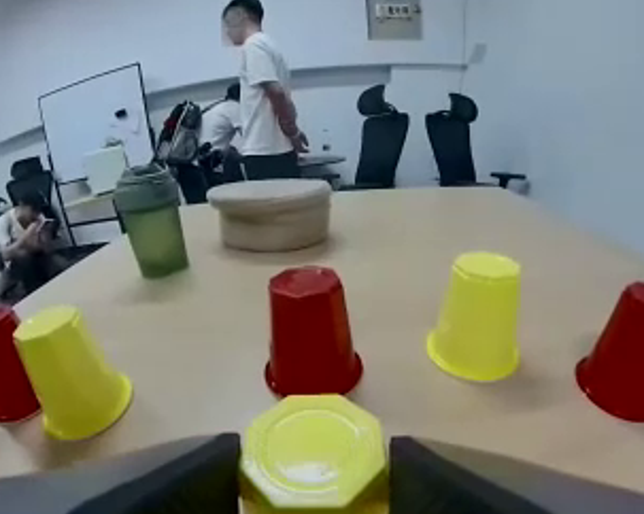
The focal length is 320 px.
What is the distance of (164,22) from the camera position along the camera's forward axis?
229.1 centimetres

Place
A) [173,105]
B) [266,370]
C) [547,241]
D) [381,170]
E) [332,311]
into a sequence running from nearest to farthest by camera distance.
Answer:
[332,311] → [266,370] → [547,241] → [381,170] → [173,105]

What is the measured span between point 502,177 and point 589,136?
2.220ft

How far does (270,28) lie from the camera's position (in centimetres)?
234.7

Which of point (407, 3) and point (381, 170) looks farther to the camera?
point (407, 3)

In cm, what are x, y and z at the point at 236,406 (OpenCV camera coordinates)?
(-5.9, 10.3, 20.2)

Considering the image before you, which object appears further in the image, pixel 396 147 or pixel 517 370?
pixel 396 147

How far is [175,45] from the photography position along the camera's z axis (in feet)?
7.786

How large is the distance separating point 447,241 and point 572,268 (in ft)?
0.608

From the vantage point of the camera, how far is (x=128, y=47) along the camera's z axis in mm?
2355

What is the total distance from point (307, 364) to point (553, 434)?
0.166 metres

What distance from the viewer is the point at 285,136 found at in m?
1.660

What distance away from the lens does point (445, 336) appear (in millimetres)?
225

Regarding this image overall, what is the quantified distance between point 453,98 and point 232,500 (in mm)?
2131

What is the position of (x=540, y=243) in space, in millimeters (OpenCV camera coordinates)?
(350, -27, 460)

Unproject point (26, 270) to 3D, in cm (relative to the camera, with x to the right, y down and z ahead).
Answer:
(-238.2, 6.9, 203.8)

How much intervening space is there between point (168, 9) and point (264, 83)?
1.826 m

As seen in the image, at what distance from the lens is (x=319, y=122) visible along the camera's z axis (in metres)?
2.634

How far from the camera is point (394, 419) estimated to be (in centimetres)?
18.5

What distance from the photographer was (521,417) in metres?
0.174

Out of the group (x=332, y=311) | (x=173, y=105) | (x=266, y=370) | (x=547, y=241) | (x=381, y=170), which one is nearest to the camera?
(x=332, y=311)

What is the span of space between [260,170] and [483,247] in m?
1.430

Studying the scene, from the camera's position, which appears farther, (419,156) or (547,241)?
(419,156)
